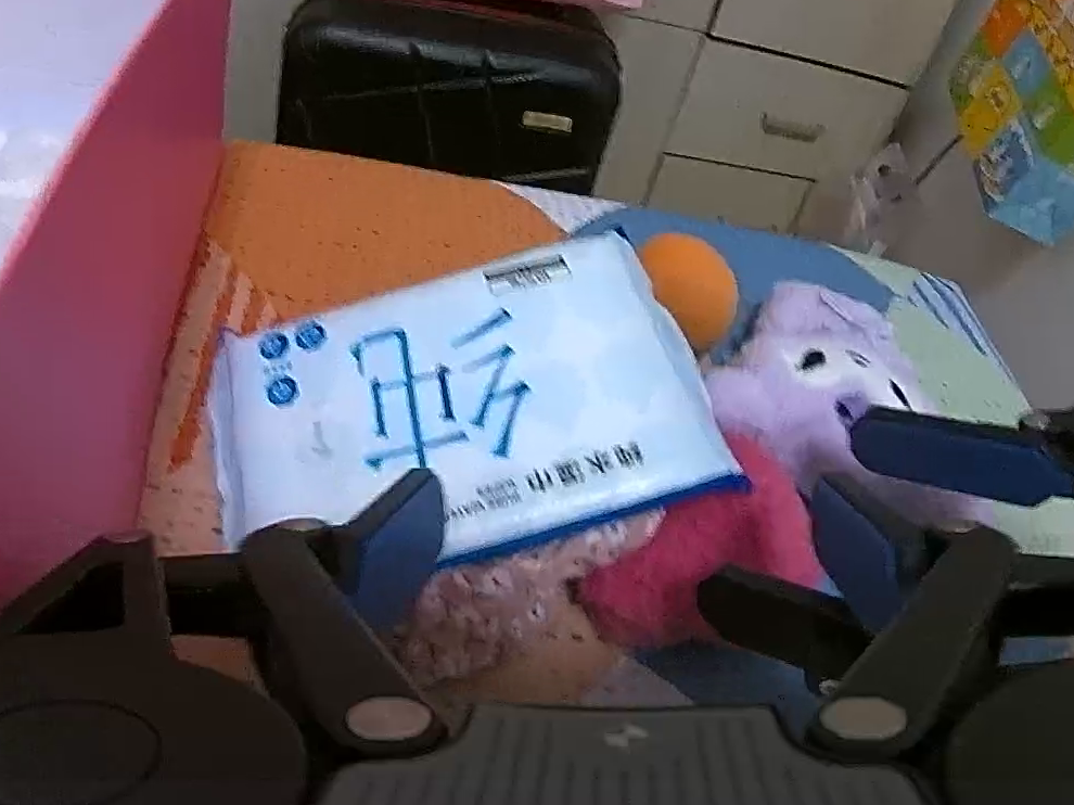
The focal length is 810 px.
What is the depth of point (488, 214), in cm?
31.8
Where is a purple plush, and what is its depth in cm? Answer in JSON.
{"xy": [818, 357], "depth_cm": 24.9}
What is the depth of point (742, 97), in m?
1.091
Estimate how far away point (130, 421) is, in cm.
16.7
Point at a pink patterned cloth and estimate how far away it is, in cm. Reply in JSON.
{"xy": [475, 617], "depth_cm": 16.5}
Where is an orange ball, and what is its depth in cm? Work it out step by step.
Pixel: (692, 279)
Endpoints: (658, 235), (728, 330)
Span in pixels = √((728 - 658)² + (330 - 235)²) = 118 px
True span ≈ 4.0 cm
Depth = focal length · true span / span in pixels = 810 · 4.0 / 118 = 27.5 cm
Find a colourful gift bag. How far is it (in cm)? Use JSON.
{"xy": [1053, 137], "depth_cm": 69.6}
